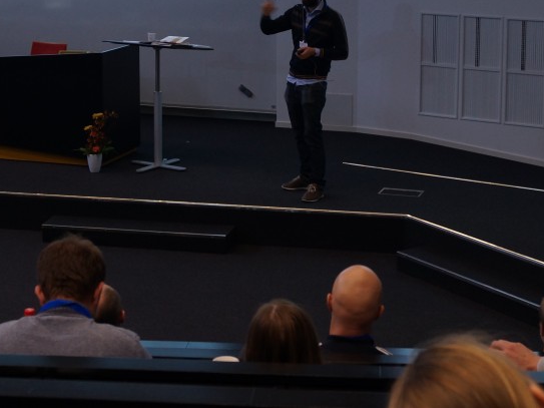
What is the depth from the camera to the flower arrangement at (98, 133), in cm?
755.1
